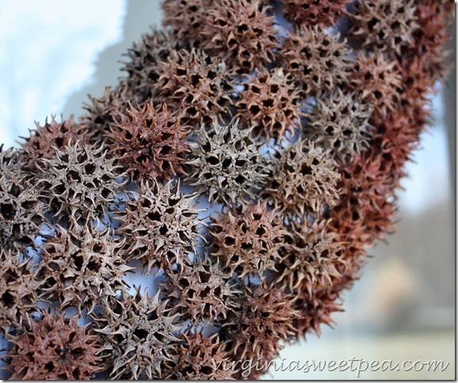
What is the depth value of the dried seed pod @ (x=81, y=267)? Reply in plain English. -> Somewhere near 309 millimeters.
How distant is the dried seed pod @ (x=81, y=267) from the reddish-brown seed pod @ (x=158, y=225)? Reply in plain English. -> roughly 32 millimeters
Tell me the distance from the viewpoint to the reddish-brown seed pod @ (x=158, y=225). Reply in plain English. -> Roughly 318 millimeters from the viewpoint.
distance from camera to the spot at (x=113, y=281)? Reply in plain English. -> 314 millimeters or so.
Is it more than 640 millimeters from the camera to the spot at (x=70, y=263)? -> Nope.
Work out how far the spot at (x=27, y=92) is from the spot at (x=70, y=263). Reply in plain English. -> It comes to 117 millimeters.
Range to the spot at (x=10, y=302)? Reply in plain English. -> It's about 303 millimeters away.
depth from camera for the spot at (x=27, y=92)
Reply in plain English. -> It's 396 millimeters away.
